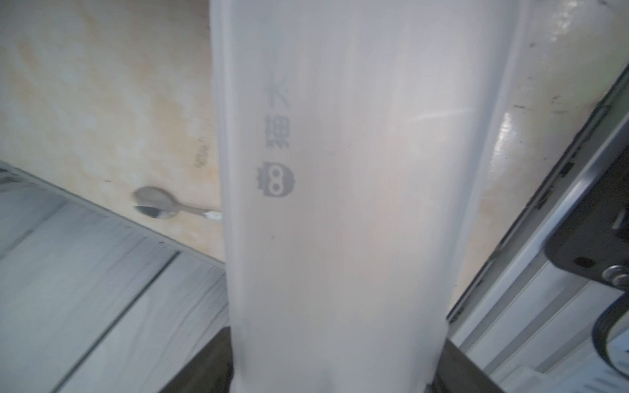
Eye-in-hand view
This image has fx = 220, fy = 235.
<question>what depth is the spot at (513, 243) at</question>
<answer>15.9 cm.</answer>
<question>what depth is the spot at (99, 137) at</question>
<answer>23.4 cm.</answer>
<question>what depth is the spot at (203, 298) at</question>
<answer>27.9 cm.</answer>
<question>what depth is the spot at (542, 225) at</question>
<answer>14.7 cm.</answer>
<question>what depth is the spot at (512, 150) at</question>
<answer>13.1 cm.</answer>
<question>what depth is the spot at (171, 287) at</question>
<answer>28.1 cm.</answer>
